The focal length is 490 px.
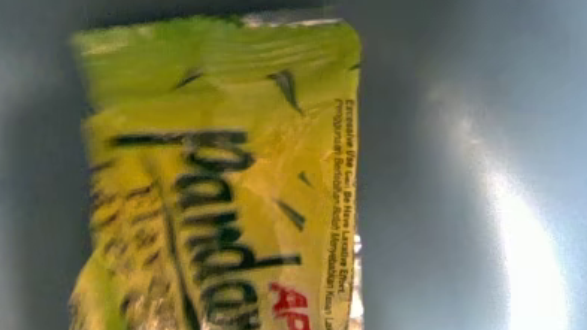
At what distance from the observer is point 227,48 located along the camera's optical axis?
0.09 m

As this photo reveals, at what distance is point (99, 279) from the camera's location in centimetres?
9.0

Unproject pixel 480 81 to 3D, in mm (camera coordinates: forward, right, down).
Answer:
(106, 41, -18)

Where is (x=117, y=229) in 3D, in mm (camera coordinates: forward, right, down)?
(91, -32, 12)

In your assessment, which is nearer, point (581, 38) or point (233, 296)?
point (233, 296)

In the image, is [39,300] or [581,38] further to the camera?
[581,38]

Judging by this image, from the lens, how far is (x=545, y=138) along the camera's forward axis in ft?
0.36

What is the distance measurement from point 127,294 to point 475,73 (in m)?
0.09

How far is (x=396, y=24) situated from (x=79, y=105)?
0.06m

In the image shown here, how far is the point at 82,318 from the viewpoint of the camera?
8.8 centimetres

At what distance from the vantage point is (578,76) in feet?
0.37

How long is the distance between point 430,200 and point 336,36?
0.04 metres

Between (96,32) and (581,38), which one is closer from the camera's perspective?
(96,32)

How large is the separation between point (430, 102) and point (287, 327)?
0.183 ft

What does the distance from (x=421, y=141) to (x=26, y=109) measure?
75mm

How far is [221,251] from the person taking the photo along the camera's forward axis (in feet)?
0.30

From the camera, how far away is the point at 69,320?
8.8 cm

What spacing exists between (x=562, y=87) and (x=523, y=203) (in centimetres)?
2.9

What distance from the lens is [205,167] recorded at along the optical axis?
9.2cm

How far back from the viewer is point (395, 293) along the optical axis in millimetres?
106

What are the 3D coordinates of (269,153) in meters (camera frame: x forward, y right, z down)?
(0.092, -0.004, -0.002)
